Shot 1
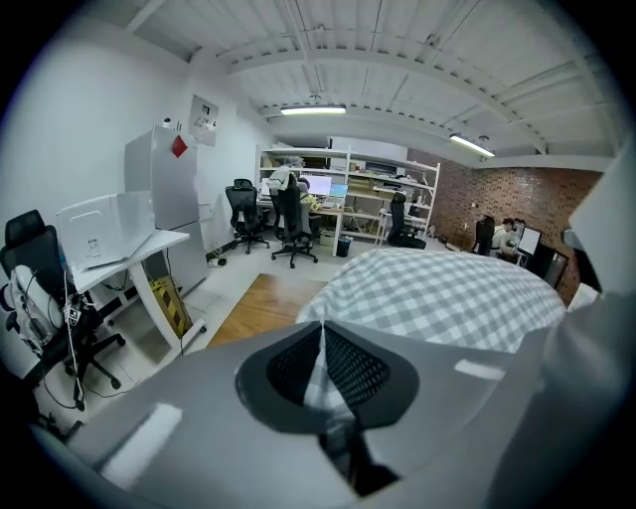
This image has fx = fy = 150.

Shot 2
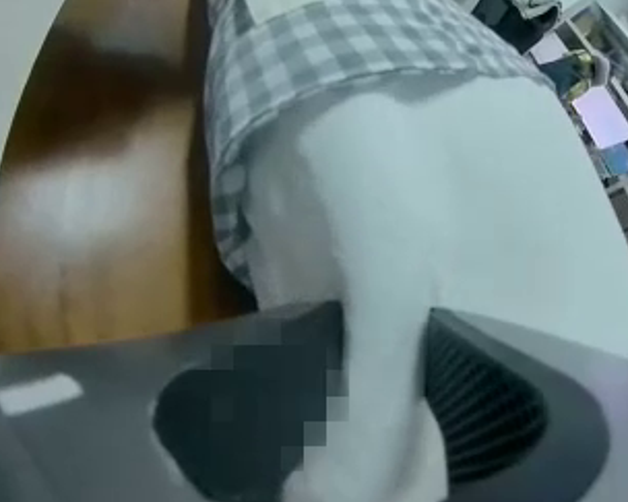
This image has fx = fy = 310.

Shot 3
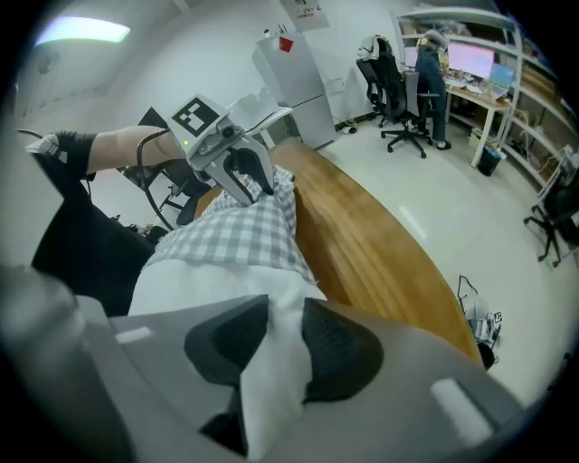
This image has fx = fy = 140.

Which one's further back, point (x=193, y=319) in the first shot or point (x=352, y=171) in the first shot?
Point (x=352, y=171) in the first shot lies farther out.
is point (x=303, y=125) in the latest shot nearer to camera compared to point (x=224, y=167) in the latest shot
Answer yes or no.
No
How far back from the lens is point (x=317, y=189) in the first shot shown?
2.46 m from the camera.
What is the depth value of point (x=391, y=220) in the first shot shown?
Somewhere near 2.41 m.
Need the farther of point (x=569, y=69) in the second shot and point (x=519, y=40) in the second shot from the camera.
It would be point (x=569, y=69) in the second shot.
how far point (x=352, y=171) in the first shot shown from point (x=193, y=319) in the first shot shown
About 3.09 m, straight-line.
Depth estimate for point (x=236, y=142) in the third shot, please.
Somewhere near 0.21 m.
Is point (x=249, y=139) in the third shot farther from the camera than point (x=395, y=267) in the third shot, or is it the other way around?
Point (x=249, y=139) in the third shot is further.
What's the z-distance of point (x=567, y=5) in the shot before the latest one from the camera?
I'd estimate 1.69 m.
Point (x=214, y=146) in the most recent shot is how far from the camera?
I'd say 0.19 m.
